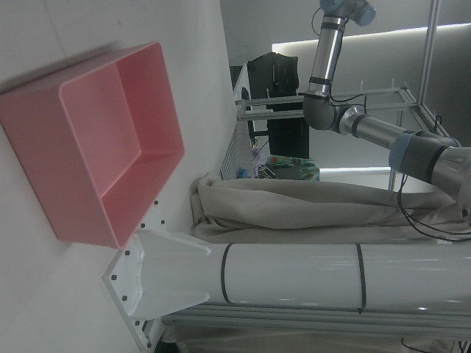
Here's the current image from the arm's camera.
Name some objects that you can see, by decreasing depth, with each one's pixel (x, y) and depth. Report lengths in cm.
beige cloth: [246, 210]; 102.1 cm
pink plastic box: [97, 140]; 60.4 cm

